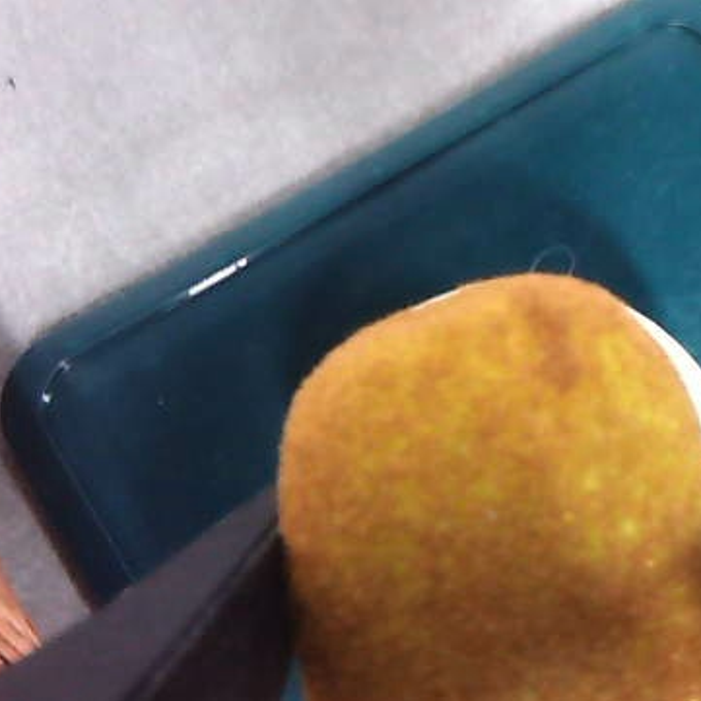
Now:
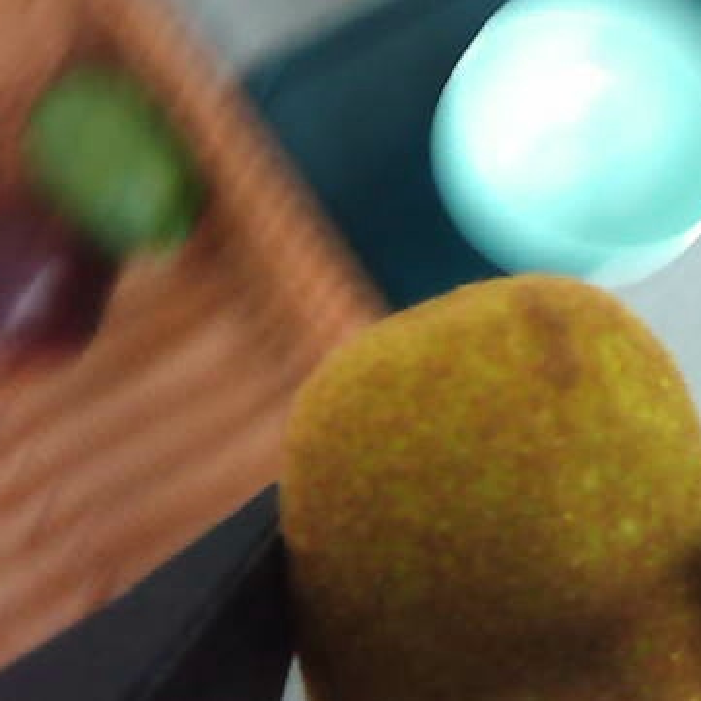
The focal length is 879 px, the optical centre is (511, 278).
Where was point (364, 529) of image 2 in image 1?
moved
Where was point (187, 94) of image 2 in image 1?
out of view
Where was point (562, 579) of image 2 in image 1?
moved
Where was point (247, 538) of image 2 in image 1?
on the gripper
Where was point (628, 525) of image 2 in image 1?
moved
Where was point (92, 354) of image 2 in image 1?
out of view
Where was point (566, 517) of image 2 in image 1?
moved
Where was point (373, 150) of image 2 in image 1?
[191, 476]
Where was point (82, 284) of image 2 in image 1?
out of view
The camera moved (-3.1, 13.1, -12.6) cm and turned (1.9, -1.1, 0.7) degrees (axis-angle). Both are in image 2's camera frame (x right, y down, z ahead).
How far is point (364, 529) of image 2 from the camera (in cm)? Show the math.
Match in image 1: it moved, so can't triangulate
Estimated depth ≈ 8.8 cm
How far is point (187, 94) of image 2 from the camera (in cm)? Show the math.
Match in image 1: out of view, so can't triangulate
Estimated depth ≈ 34.3 cm
